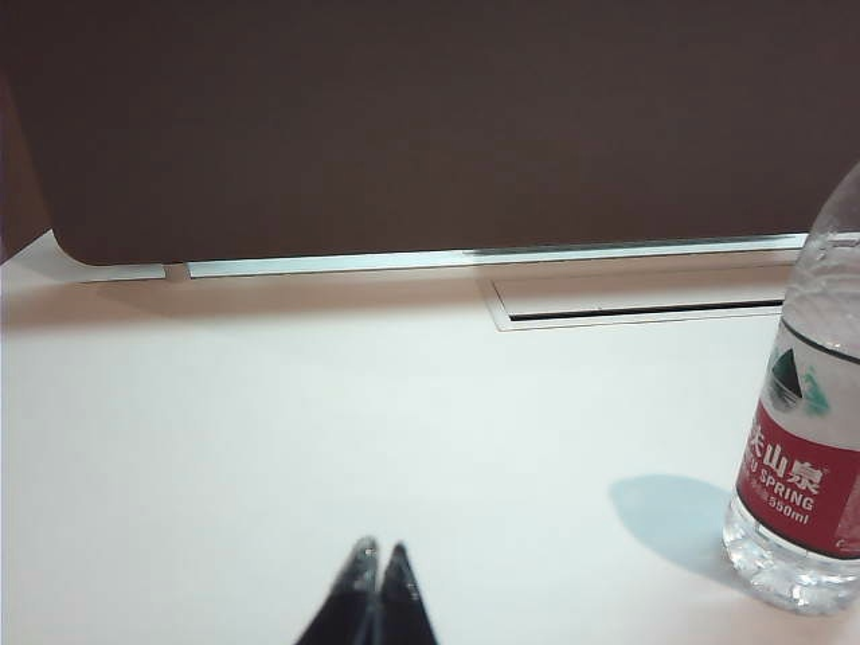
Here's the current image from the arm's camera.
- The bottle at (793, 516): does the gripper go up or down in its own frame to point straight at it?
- Move the gripper down.
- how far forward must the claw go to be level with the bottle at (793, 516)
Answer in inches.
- It's 4.9in.
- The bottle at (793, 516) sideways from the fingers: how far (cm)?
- For the bottle at (793, 516): 15.7cm to the right.
